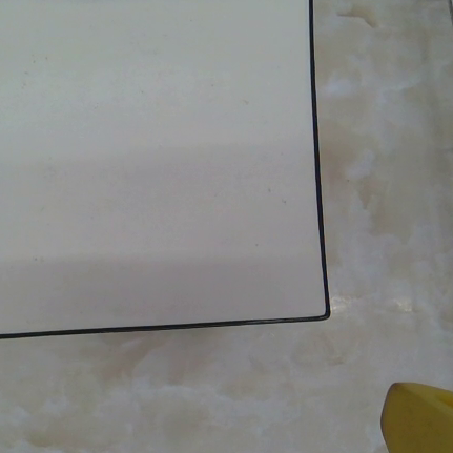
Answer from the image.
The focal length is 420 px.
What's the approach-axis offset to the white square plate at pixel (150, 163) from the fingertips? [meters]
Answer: 0.20 m
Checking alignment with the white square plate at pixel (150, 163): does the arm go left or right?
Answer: left
